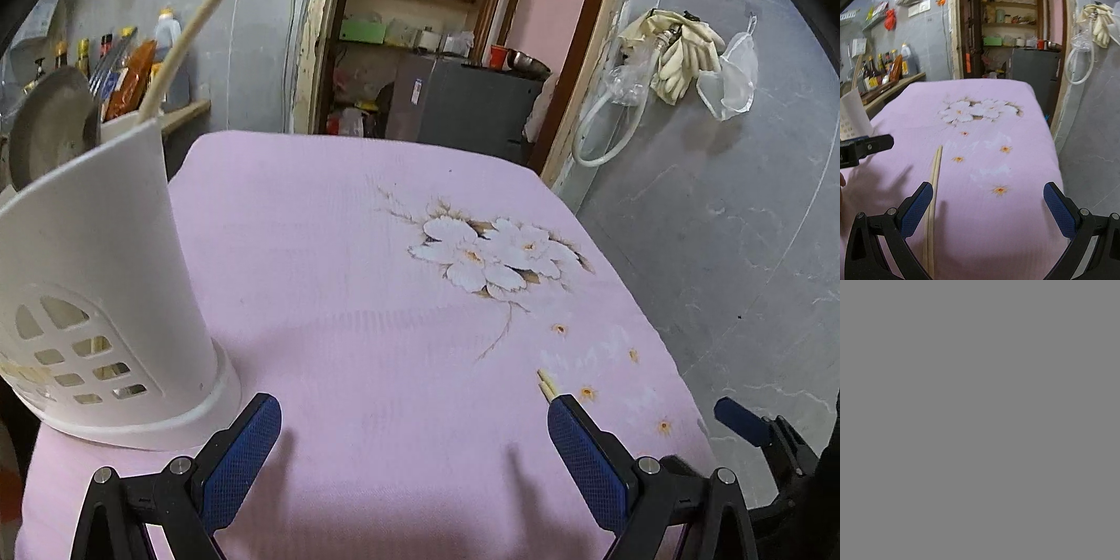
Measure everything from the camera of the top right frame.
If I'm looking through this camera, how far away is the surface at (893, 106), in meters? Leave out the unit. 0.357
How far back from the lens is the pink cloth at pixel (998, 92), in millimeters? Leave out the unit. 357
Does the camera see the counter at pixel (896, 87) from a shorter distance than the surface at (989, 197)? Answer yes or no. no
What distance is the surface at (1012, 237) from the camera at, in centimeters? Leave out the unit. 9.5
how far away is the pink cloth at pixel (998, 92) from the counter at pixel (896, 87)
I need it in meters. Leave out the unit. 0.551
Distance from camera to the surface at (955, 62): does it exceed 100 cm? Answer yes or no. no
